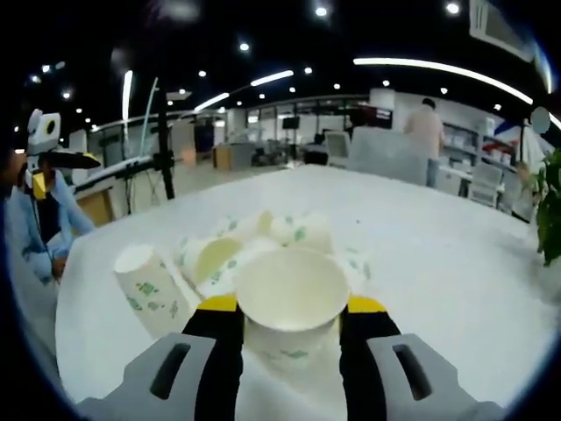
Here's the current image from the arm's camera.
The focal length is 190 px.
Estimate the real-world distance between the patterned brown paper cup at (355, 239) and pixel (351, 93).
No patterned brown paper cup in view.

Give a pixel on an open paper cup, and its distance along the optical axis in millimetres.
(292, 303), 89mm

Distance of pixel (188, 131) from the lens?
5091mm.

